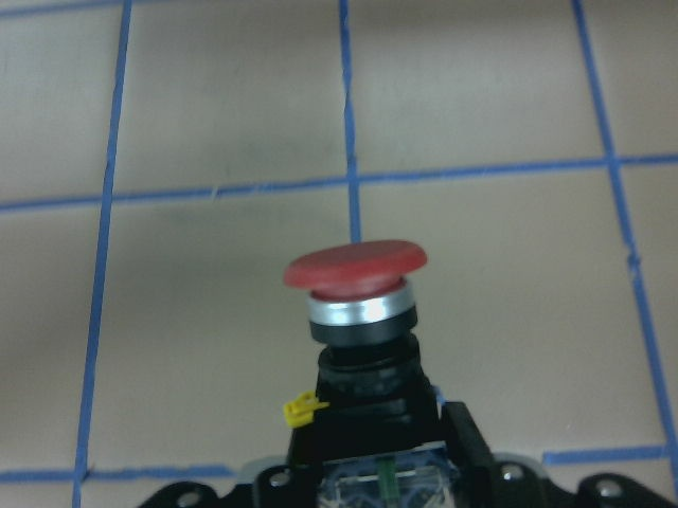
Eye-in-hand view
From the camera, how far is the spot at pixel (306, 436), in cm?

13.5

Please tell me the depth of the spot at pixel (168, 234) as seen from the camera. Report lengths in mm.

502

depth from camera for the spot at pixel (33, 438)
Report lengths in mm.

440

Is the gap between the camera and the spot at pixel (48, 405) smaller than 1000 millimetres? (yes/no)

Yes.

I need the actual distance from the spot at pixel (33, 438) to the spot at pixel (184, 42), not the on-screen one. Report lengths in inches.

17.6

